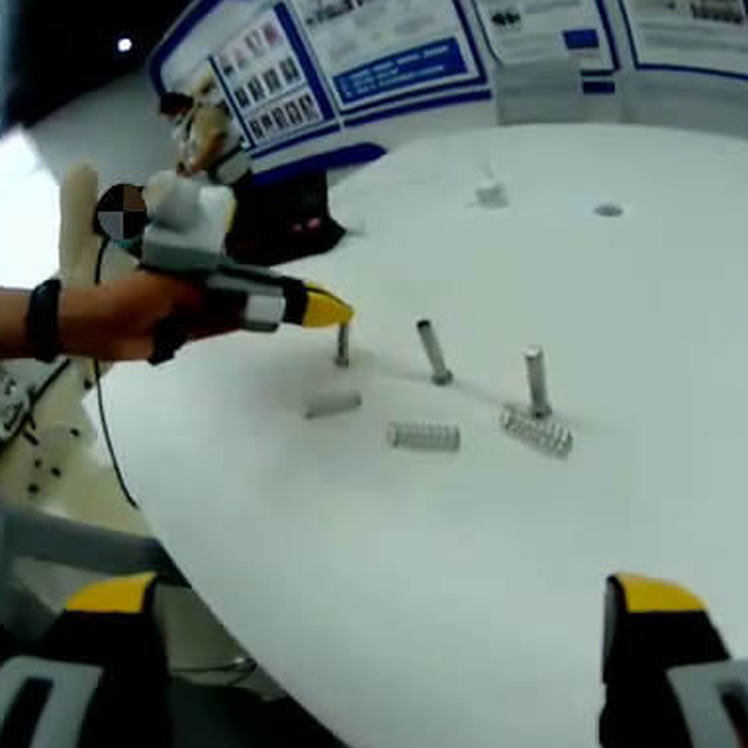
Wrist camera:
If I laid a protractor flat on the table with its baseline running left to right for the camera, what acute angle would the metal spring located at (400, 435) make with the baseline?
17°

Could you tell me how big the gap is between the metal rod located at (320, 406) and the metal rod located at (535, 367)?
14.0 centimetres

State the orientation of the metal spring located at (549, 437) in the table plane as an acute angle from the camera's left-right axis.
48°

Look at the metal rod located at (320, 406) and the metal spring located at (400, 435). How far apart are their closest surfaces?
5.2 centimetres

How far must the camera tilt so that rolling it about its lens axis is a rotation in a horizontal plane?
52°

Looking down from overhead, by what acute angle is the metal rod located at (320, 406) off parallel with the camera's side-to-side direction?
3°

